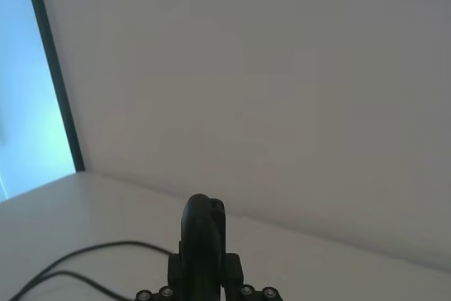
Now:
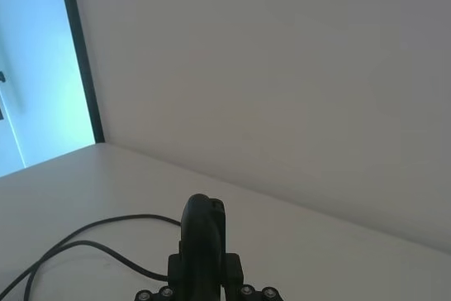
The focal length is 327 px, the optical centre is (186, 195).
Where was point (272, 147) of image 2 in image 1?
[246, 169]
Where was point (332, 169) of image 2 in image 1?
[303, 188]
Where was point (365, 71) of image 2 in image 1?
[324, 95]
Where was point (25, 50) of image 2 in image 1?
[4, 83]
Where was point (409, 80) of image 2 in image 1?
[363, 103]
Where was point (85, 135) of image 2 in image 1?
[65, 164]
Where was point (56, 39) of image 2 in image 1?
[35, 72]
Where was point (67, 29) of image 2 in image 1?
[45, 62]
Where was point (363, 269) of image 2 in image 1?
[336, 283]
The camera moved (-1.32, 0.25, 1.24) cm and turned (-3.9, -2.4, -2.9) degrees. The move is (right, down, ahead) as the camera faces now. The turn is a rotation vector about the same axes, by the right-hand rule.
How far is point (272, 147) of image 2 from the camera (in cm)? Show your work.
Match in image 1: (246, 169)
Lens distortion: small
Corrected for the turn = (246, 169) rotated by (3.9, 2.4, 2.9) degrees = (263, 150)
Disparity in x = 263 - 272 = -9 px, too small to triangulate
Depth by eye ≈ 53.0 cm
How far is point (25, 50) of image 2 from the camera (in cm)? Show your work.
Match in image 1: (4, 83)
Lens distortion: small
Corrected for the turn = (4, 83) rotated by (3.9, 2.4, 2.9) degrees = (23, 51)
Disparity in x = 23 - 25 = -2 px, too small to triangulate
Depth by eye ≈ 117.8 cm
